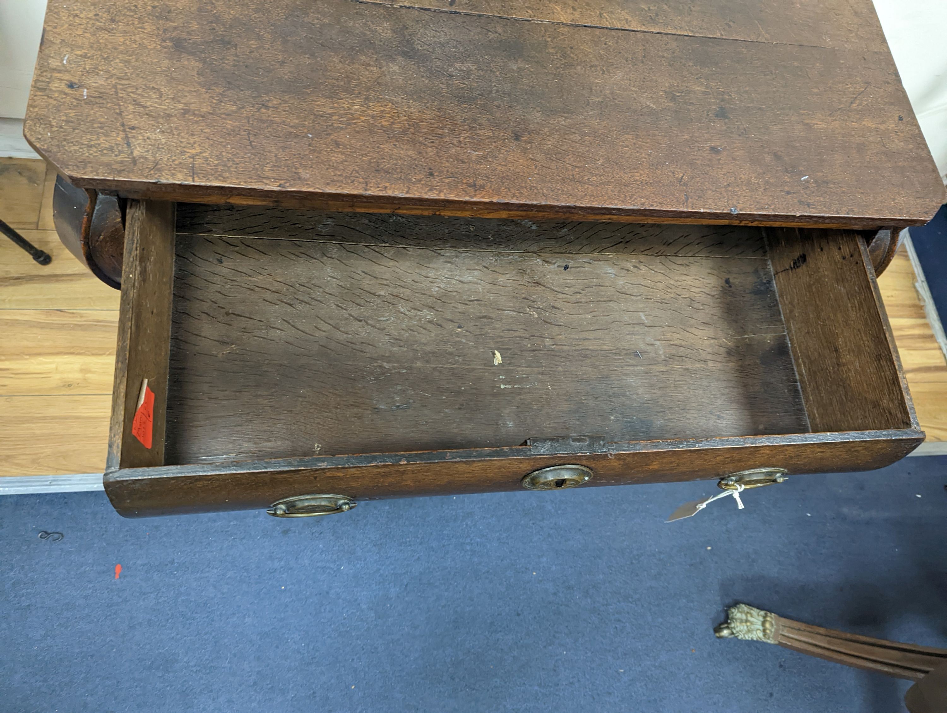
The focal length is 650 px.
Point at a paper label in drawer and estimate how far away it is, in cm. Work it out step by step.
Pixel: (144, 416)
Edges: (142, 444), (146, 379)
Apparent span = sqrt((146 - 142)**2 + (444 - 379)**2) = 65 px
Physical span ~ 5.4 cm
Distance from the camera = focal length * physical span / apparent span = 650 * 5.4 / 65 = 54.0 cm
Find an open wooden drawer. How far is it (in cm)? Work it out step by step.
Pixel: (486, 354)
Edges: (116, 360), (895, 354)
Apparent span = sqrt((895 - 116)**2 + (360 - 354)**2) = 779 px
Physical span ~ 81.1 cm
Distance from the camera = focal length * physical span / apparent span = 650 * 81.1 / 779 = 67.7 cm
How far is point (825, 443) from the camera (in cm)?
58.6
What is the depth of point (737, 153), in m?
0.596
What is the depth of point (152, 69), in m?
0.510
